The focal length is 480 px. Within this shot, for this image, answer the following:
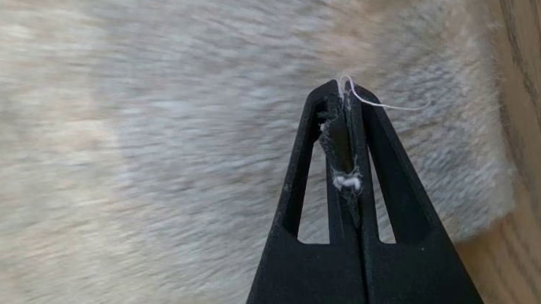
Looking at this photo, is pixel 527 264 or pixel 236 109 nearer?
pixel 236 109

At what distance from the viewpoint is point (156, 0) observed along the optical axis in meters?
0.16

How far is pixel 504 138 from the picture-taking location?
0.734 ft

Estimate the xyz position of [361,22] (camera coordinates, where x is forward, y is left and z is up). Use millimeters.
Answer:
(171, -33, 47)

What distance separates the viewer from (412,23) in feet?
0.57

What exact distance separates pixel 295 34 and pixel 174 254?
0.13 meters

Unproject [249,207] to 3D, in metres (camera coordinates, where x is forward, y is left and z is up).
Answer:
(0.214, 0.009, -0.024)

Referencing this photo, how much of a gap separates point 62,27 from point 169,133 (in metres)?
0.06

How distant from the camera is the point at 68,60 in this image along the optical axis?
181 mm

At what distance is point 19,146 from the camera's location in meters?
0.21

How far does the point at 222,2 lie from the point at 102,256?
14.8cm

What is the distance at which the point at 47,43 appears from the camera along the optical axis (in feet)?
0.58

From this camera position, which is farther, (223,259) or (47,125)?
(223,259)

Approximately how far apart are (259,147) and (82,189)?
0.08m

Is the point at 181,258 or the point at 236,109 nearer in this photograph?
the point at 236,109

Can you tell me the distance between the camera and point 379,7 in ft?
0.56

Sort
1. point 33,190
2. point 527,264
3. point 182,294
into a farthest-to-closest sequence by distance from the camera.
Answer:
point 527,264, point 182,294, point 33,190

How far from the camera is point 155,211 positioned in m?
0.22

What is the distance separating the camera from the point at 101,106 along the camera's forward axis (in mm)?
191

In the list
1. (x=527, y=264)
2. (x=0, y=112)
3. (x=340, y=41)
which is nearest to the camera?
(x=340, y=41)

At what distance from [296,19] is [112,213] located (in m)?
0.12

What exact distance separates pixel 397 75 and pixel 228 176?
8.2 cm

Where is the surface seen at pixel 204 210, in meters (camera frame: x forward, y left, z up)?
(0.218, 0.029, -0.026)
